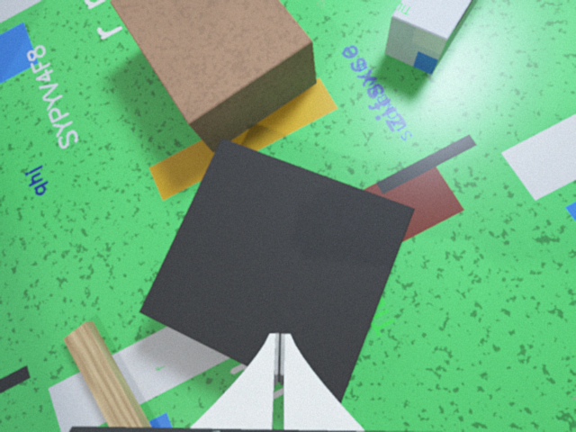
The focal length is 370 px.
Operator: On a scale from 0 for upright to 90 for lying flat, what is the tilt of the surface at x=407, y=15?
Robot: 89 degrees
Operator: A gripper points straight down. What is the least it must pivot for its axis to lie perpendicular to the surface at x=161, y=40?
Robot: 0 degrees
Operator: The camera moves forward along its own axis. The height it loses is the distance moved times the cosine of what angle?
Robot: 14 degrees
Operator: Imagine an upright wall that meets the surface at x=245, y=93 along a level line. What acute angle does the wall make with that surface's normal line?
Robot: 89 degrees
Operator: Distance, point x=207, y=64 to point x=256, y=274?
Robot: 0.15 metres
